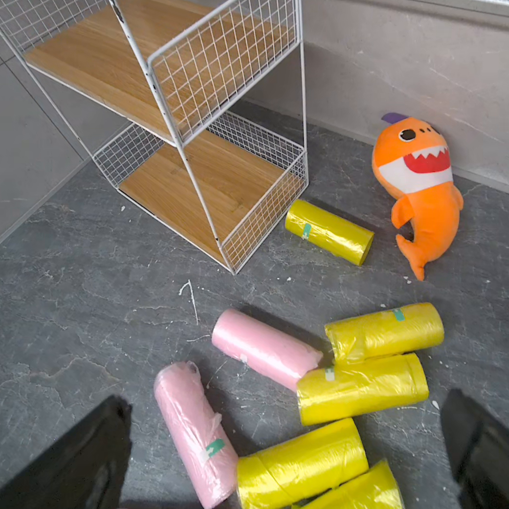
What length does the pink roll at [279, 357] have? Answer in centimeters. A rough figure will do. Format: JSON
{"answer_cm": 13}
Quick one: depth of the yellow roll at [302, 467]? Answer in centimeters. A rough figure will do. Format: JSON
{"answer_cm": 33}
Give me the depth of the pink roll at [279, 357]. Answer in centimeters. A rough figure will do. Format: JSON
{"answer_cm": 39}
